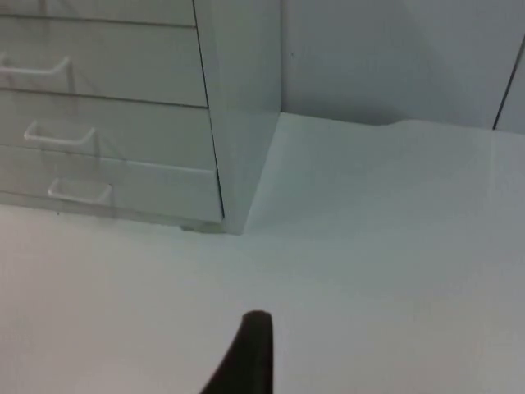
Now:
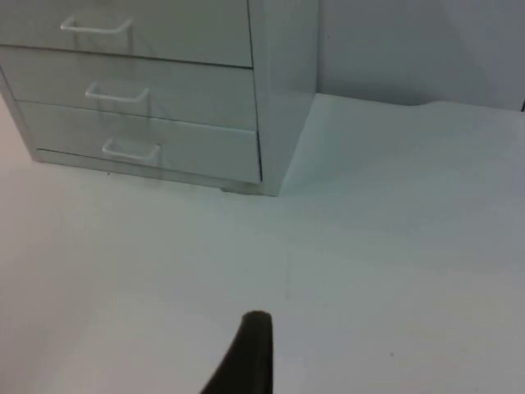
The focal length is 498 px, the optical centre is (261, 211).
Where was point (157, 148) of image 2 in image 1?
[109, 188]
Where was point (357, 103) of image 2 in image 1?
[323, 125]
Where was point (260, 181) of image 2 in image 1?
[222, 220]
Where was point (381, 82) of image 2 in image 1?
[348, 101]
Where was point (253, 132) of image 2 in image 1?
[211, 171]
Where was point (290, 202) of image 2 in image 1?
[256, 240]
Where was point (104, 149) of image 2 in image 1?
[50, 192]
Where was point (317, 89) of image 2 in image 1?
[281, 108]
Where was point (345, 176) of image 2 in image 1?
[313, 208]
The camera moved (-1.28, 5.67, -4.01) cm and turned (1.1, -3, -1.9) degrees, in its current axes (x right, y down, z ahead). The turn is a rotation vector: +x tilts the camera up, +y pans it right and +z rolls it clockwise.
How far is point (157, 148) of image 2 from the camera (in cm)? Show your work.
In image 1: (109, 188)
Lens distortion: small
Without the rotation = (109, 188) rotated by (-1.1, 3, 1.9) degrees = (138, 193)
Parallax in y = 193 − 148 = 45 px
Pixels from centre = 193 − 211 = -18 px
Depth = (focal length × move down − pixels from centre × move ahead) / parallax = (498 × 5.67 − (-18) × (-4.01)) / 45 = (2823.66 − 72.18) / 45 = 2751.48 / 45 = 61.1 cm
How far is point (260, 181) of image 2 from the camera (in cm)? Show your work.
In image 1: (222, 220)
Lens distortion: small
Without the rotation = (222, 220) rotated by (-1.1, 3, 1.9) degrees = (248, 229)
Parallax in y = 229 − 181 = 48 px
Pixels from centre = 229 − 211 = 18 px
Depth = (focal length × move down − pixels from centre × move ahead) / parallax = (498 × 5.67 − 18 × (-4.01)) / 48 = (2823.66 − (-72.18)) / 48 = 2895.84 / 48 = 60.3 cm
